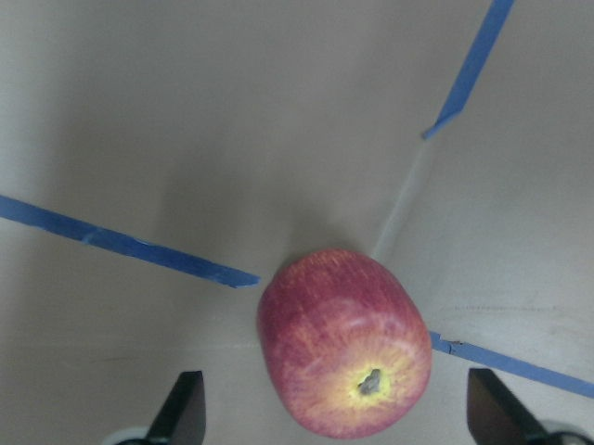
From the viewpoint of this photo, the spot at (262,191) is 207 mm away.
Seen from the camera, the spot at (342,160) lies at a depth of 208 mm.
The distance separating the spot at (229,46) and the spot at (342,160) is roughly 72 mm.
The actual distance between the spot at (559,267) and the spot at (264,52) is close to 198 mm.
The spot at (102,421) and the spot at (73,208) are 120 mm apart.
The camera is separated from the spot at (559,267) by 243 mm.
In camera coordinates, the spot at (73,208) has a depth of 198 mm.
